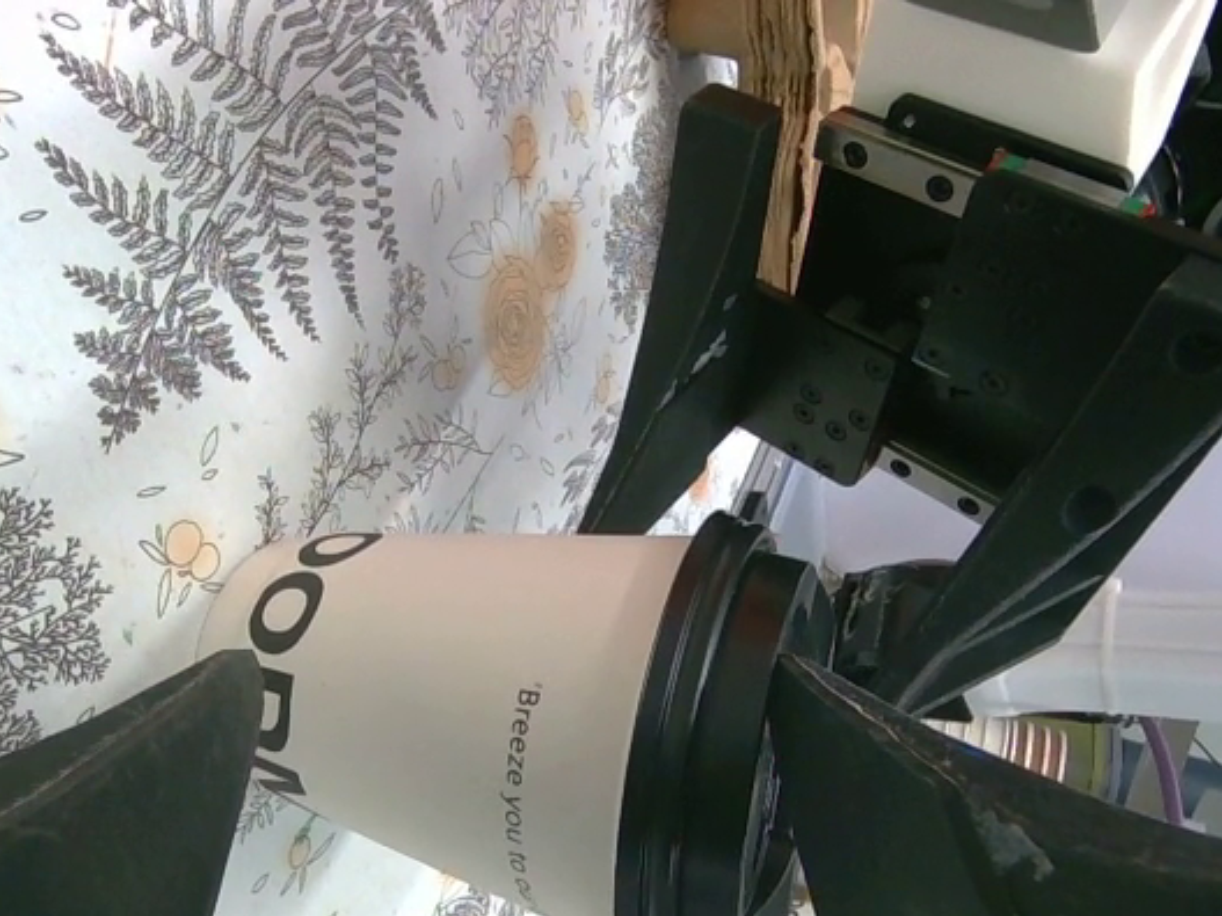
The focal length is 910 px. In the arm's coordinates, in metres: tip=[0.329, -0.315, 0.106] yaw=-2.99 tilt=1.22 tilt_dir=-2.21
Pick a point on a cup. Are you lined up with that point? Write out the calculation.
Cup: at (471, 720)
Spot straight below the gripper: (148, 620)
Gap right in the image ≈ 0.005 m
Gap up in the image ≈ -0.011 m
Image right, in the arm's axes = (cos(yaw), sin(yaw)) = (cos(-2.99), sin(-2.99)) = (-0.989, -0.151)
Image up, in the arm's axes = (-sin(yaw), cos(yaw)) = (0.151, -0.989)
Move = gap right * image right + gap up * image up = 0.005 * (-0.989, -0.151) + (-0.011) * (0.151, -0.989) = (-0.007, 0.010) m
Goal = tip + move = (0.329, -0.315) + (-0.007, 0.010) = (0.322, -0.305) m
Length of the move = sqrt((-0.007)^2 + 0.010^2) = 0.012 m
Lined up (within 0.02 m)? 0.012 < 0.02, so yes
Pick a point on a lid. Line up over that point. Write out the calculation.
Lid: at (715, 766)
Spot straight below the gripper: (148, 620)
Gap right in the image ≈ 0.005 m
Gap up in the image ≈ -0.012 m
Image right, in the arm's axes = (cos(yaw), sin(yaw)) = (cos(-2.99), sin(-2.99)) = (-0.989, -0.151)
Image up, in the arm's axes = (-sin(yaw), cos(yaw)) = (0.151, -0.989)
Move = gap right * image right + gap up * image up = 0.005 * (-0.989, -0.151) + (-0.012) * (0.151, -0.989) = (-0.007, 0.011) m
Goal = tip + move = (0.329, -0.315) + (-0.007, 0.011) = (0.322, -0.304) m
Length of the move = sqrt((-0.007)^2 + 0.011^2) = 0.013 m
Already lined up (within 0.02 m)? 0.013 < 0.02, so yes
